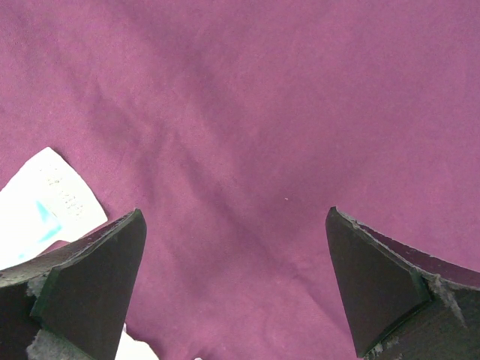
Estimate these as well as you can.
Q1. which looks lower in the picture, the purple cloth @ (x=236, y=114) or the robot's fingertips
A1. the robot's fingertips

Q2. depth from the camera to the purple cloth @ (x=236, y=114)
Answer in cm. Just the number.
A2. 23

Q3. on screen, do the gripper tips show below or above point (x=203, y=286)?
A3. above

